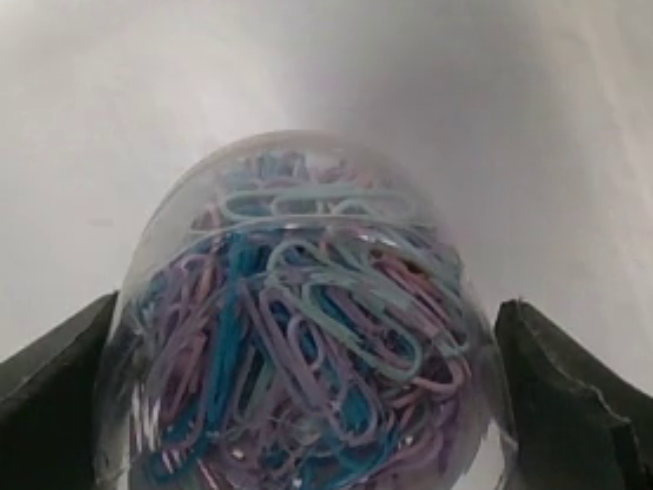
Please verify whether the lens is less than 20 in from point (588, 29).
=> yep
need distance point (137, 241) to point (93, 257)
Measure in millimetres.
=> Close to 13 mm.
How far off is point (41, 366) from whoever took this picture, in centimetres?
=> 11.1 cm.
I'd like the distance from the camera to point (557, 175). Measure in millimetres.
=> It's roughly 222 mm from the lens.
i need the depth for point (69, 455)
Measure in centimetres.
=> It's about 11.4 cm away.
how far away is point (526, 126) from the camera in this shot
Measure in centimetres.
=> It's 22.1 cm away.
